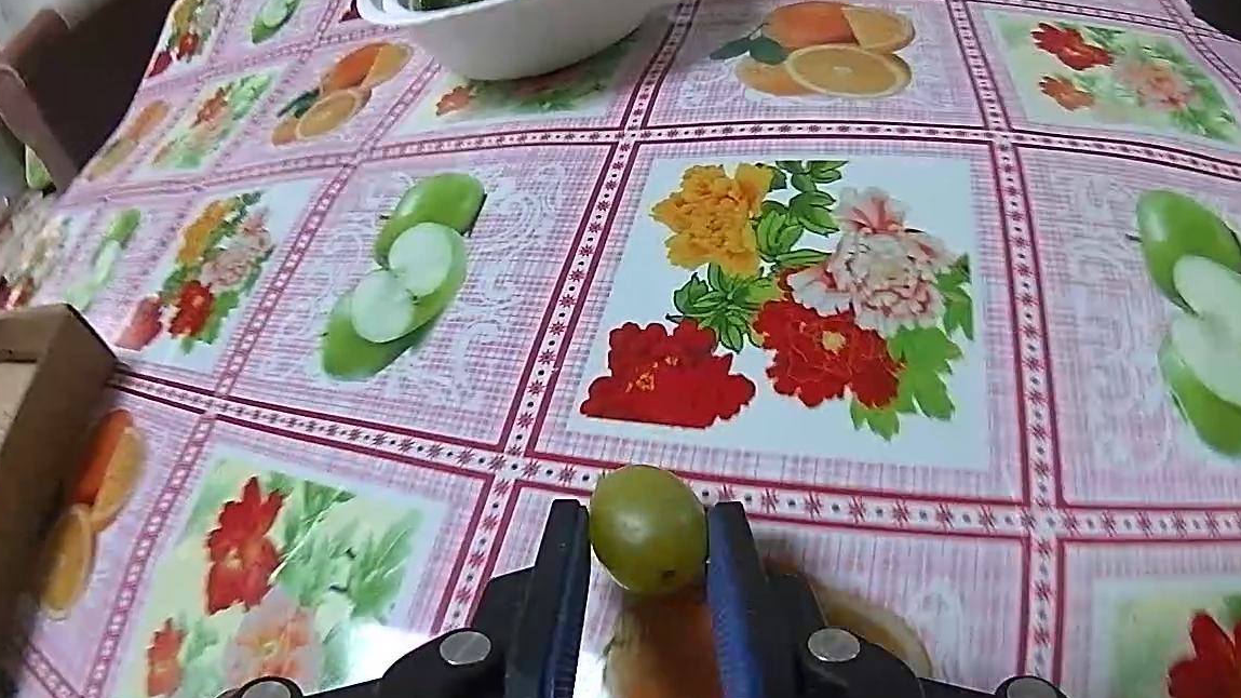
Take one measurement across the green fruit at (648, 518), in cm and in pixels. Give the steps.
Physical size ≈ 2.4 cm
Edge pixels: (648, 467), (648, 593)
Apparent size = 593 - 467 = 126 px
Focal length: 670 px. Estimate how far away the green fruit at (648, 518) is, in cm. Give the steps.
Distance from the camera = focal length * physical size / apparent size = 670 * 2.4 / 126 = 12.8 cm
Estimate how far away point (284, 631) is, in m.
0.14
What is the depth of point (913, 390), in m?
0.14
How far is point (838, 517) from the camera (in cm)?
13.2
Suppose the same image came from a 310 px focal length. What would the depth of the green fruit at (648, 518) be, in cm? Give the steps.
Distance from the camera = focal length * physical size / apparent size = 310 * 2.4 / 126 = 5.9 cm
